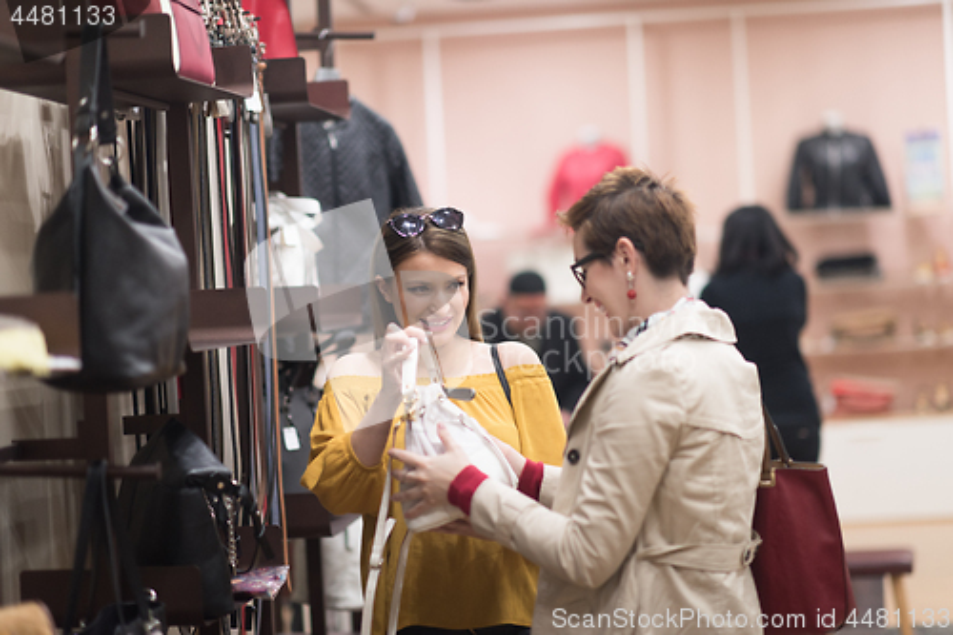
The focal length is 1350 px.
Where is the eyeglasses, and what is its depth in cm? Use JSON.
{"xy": [420, 222], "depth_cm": 264.0}
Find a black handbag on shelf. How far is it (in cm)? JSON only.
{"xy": [113, 256], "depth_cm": 207.3}
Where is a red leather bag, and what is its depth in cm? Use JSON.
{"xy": [799, 546], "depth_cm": 252.4}
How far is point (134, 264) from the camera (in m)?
2.078
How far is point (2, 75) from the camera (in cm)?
241.6
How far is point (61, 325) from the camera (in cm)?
208.0
